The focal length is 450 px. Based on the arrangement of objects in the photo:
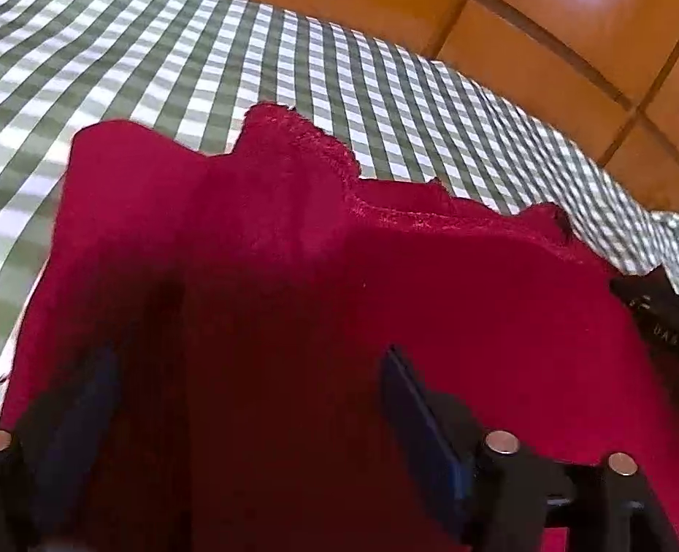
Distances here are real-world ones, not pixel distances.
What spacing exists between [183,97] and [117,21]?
0.118 metres

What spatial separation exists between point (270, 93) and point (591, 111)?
1.878ft

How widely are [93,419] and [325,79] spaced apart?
36.2 centimetres

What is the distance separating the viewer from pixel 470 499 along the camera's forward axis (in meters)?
0.073

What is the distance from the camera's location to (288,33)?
40.5cm

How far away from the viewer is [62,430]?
7.1 centimetres

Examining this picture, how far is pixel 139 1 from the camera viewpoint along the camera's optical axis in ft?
1.048

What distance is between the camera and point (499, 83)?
58.0 centimetres

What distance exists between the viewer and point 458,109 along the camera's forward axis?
1.553 ft

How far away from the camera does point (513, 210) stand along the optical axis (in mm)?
386

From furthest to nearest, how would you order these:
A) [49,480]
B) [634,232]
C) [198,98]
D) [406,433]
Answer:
[634,232] → [198,98] → [406,433] → [49,480]

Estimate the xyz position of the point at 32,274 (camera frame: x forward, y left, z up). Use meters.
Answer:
(0.149, 0.121, -0.002)

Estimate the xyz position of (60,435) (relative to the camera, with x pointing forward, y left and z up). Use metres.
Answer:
(0.070, 0.051, -0.032)

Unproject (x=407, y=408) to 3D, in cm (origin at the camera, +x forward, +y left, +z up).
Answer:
(10.5, -1.7, -3.2)

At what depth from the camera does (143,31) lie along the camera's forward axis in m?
0.299

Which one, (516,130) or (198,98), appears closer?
(198,98)

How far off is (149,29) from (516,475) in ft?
1.252

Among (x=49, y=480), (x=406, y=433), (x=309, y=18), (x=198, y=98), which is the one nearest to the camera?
(x=49, y=480)

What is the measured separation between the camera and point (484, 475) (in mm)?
76

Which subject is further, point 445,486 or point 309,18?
point 309,18

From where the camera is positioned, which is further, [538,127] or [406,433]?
[538,127]

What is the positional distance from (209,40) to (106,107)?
147 mm
